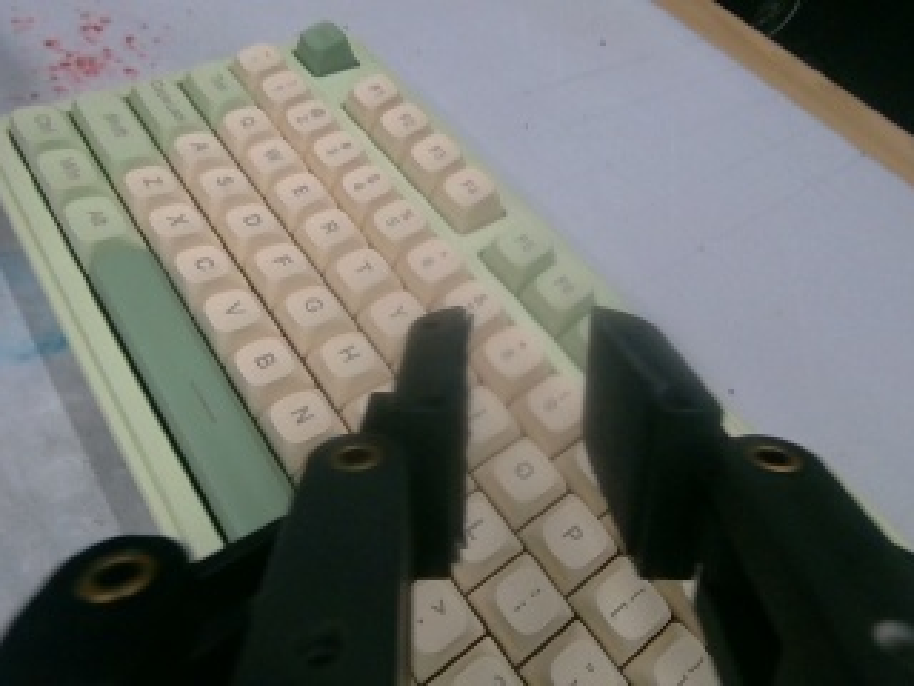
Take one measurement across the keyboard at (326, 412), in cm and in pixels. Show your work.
Actual size ≈ 13.4 cm
Edge pixels: (146, 499), (600, 282)
Apparent size = sqrt((600 - 146)^2 + (499 - 282)^2) = 503 px
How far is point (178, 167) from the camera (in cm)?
19.9
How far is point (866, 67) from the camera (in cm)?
145.6
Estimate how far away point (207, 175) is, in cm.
19.4
